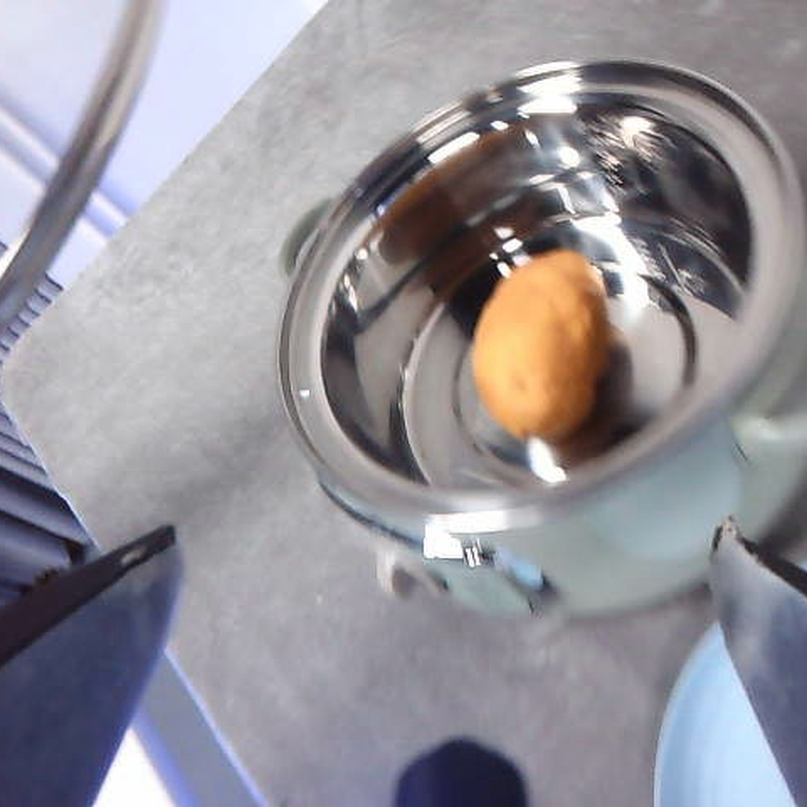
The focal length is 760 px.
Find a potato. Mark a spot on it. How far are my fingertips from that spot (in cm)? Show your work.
Where the fingertips would meet: pixel (448, 547), depth ≈ 13.4 cm
Potato: pixel (542, 343), depth ≈ 34.5 cm
Ahead = object depth - fingertip depth = 34.5 - 13.4 = 21.1 cm
Right of the fingertips ≈ 4.3 cm
Down from the fingertips ≈ -5.2 cm
Distance = sqrt(ahead^2 + right^2 + down^2) = sqrt(21.1^2 + 4.3^2 + (-5.2)^2) = 22.2 cm
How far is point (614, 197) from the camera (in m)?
0.38
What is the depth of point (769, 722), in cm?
11.2
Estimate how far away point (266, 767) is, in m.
0.41
